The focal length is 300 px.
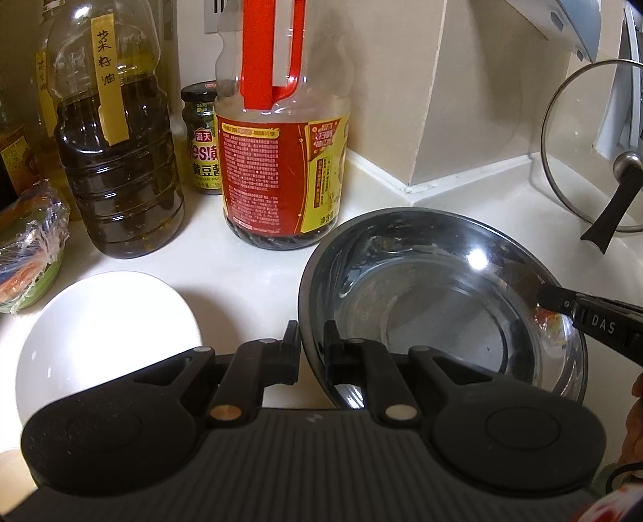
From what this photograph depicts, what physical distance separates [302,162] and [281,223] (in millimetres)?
56

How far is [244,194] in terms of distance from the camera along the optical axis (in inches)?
9.14

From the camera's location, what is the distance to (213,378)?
0.083 meters

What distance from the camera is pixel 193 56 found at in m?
0.276

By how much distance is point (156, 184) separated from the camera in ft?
0.778

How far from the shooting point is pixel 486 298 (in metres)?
0.209

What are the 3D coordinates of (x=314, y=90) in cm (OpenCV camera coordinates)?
(0.0, -11.5, 19.0)

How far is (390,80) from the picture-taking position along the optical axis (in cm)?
22.7

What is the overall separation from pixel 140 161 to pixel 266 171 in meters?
0.111

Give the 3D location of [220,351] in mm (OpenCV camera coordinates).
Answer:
(-65, 69, 196)

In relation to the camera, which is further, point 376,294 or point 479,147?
point 479,147

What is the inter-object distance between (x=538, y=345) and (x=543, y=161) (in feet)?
1.224

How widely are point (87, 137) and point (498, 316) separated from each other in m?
0.354

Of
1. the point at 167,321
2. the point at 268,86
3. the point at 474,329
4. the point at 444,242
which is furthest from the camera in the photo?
the point at 444,242

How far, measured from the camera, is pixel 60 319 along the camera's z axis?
134 mm

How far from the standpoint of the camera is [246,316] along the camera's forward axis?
0.722 feet

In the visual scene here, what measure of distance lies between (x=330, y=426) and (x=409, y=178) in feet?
0.792

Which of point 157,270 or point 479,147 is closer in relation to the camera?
point 157,270

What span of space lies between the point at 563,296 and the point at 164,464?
9.63 inches

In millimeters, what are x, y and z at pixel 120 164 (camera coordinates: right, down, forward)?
(-157, -73, 199)

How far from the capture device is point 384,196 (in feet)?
0.900

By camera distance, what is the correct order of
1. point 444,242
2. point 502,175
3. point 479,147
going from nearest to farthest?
point 444,242 < point 479,147 < point 502,175

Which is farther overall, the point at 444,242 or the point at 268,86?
the point at 444,242
